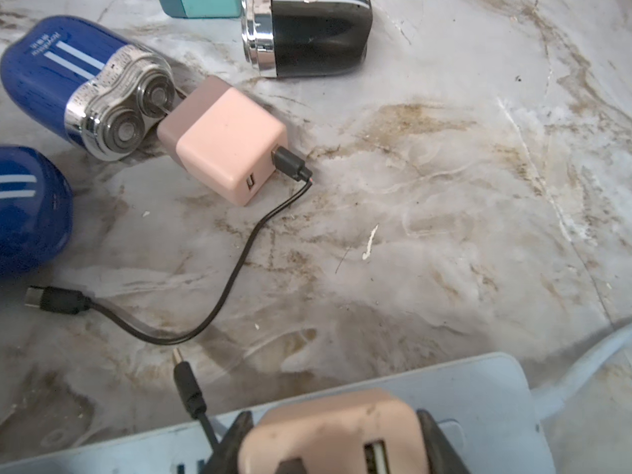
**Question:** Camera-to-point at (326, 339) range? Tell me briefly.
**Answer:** Estimated at 149 millimetres.

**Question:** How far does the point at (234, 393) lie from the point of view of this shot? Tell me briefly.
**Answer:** Close to 142 millimetres.

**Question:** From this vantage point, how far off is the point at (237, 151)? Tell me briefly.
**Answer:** I'd estimate 151 millimetres.

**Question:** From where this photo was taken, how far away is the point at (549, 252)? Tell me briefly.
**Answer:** I'd say 163 millimetres.

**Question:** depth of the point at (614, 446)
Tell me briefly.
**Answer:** 134 millimetres, roughly.

